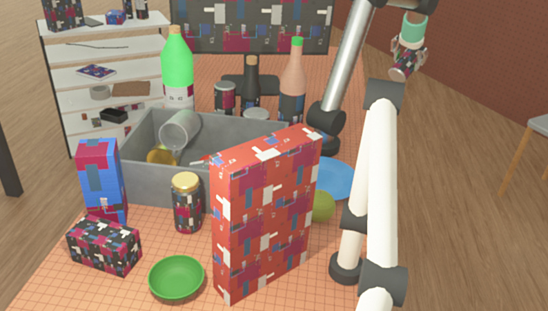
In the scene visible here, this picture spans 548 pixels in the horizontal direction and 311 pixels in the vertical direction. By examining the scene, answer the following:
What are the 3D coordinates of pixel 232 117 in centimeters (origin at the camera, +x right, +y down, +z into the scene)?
(-10.9, -10.2, 114.1)

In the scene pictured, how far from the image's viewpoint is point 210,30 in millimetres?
1453

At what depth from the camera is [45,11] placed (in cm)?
202.4

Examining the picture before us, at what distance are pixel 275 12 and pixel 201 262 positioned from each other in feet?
3.004

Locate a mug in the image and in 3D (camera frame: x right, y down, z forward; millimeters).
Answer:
(176, 133), at (-249, -56, 1094)

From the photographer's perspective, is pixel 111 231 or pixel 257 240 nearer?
pixel 257 240

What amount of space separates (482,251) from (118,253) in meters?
1.750

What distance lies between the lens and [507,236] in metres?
2.088

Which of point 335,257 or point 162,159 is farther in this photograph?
point 162,159

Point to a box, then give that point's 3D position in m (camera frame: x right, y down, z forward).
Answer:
[102, 179], at (-0.346, 0.048, 0.863)

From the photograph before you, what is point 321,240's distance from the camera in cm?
94.9

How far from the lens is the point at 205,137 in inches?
46.61

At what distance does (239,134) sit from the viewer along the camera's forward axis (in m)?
1.165

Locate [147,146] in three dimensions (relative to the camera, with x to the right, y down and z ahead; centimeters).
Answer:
(-34.2, -2.3, 115.5)

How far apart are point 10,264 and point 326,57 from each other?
5.215ft

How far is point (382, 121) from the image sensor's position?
2.123 ft

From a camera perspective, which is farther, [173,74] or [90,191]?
[173,74]

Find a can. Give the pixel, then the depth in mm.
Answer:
(225,97), 1291 mm

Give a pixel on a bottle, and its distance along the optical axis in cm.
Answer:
[250, 86], 122.8 cm

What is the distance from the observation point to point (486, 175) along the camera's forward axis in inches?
98.53

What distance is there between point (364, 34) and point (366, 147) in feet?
1.667
